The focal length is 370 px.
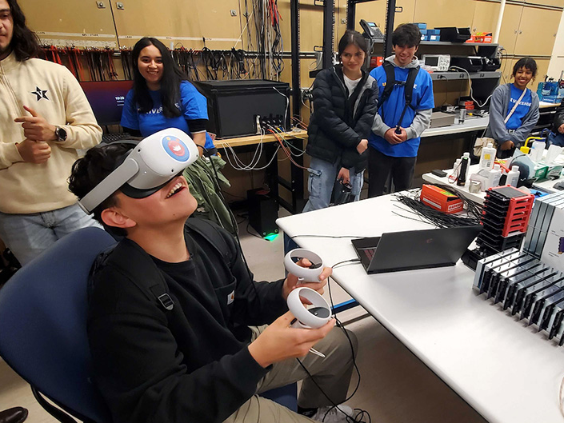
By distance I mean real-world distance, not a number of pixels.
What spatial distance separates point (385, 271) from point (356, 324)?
0.95 m

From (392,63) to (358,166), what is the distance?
32.3 inches

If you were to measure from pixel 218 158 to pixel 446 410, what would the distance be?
6.03ft

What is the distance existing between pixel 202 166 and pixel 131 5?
1.53m

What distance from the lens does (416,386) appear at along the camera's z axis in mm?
1717

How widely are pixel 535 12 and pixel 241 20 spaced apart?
3.99m

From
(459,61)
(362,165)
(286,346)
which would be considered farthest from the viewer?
(459,61)

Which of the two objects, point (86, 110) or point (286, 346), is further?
point (86, 110)

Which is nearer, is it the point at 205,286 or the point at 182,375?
the point at 182,375

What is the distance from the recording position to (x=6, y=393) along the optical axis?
6.09 ft

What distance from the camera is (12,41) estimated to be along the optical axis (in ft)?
5.18

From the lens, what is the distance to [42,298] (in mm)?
868

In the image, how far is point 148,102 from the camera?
2281 millimetres

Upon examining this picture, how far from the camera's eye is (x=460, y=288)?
1.16 m

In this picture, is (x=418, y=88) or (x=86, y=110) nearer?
(x=86, y=110)

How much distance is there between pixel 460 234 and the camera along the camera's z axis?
1.17 m

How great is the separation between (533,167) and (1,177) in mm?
2458

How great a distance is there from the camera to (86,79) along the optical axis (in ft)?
9.41

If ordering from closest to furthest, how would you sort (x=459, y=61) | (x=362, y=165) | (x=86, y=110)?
1. (x=86, y=110)
2. (x=362, y=165)
3. (x=459, y=61)

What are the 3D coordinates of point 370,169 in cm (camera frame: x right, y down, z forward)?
(74, -34, 299)

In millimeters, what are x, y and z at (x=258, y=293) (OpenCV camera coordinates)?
(-71, 266, 1216)

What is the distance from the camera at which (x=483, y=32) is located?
168 inches

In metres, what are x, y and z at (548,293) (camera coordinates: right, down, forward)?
(0.75, 0.23, 0.96)
